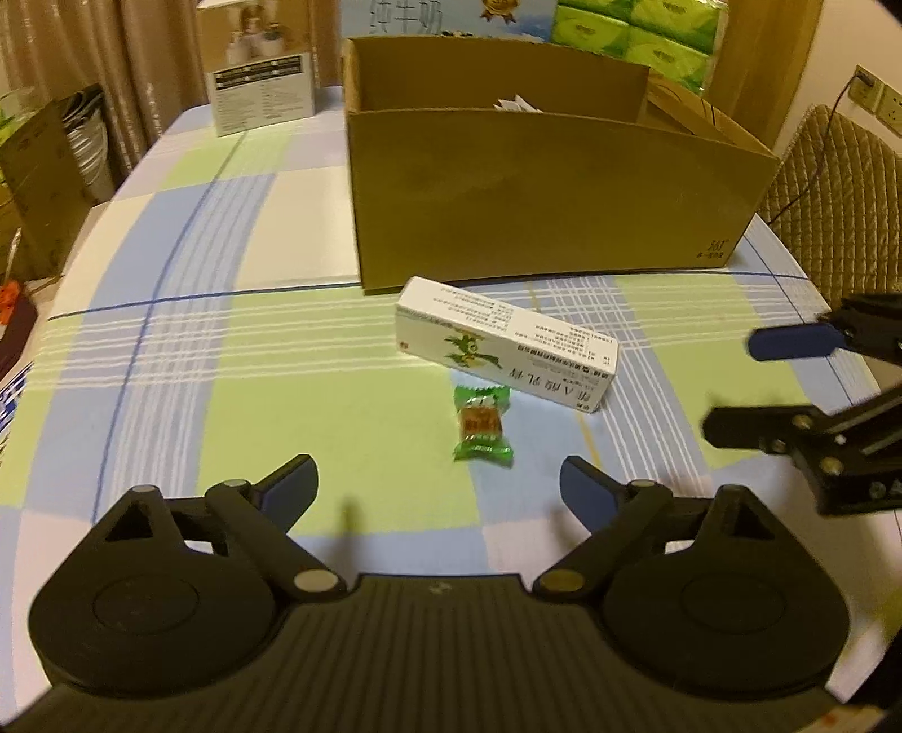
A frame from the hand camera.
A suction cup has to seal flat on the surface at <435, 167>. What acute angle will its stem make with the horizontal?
about 1 deg
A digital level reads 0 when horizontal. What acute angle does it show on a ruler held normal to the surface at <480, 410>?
about 83 deg
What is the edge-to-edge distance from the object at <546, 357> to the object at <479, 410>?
about 1.0 cm
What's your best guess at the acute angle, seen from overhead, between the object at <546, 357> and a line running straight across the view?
about 20 deg
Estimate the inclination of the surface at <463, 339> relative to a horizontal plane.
about 85 deg
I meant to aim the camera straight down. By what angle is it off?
about 35 deg
